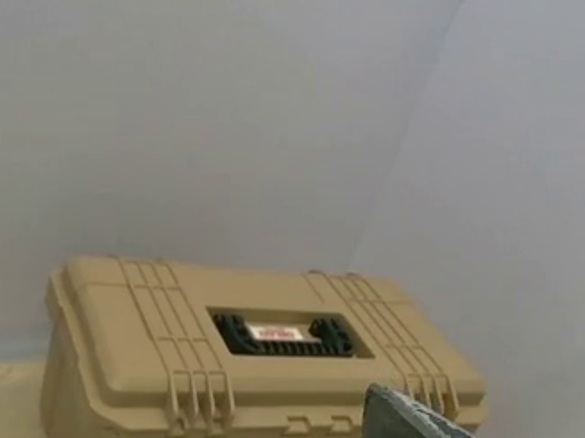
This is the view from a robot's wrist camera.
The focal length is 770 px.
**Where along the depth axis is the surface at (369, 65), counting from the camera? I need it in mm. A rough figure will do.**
The camera is 1062 millimetres from the surface at (369, 65).

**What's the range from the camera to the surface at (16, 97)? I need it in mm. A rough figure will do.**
That's 785 millimetres.

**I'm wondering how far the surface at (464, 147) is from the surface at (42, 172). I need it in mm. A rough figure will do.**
Around 575 millimetres.

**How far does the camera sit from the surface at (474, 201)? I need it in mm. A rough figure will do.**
The camera is 1090 millimetres from the surface at (474, 201).

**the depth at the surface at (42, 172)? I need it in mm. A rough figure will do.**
847 millimetres, roughly.

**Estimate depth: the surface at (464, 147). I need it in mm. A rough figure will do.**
Its depth is about 1105 millimetres.

